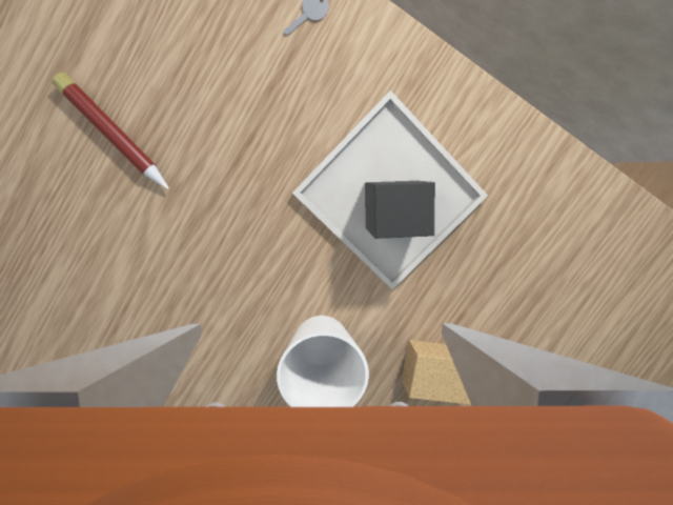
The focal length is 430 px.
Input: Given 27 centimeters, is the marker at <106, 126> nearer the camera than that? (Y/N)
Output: N
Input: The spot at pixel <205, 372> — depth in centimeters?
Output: 50.7 centimeters
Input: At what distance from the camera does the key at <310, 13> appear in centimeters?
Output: 43.8 centimeters
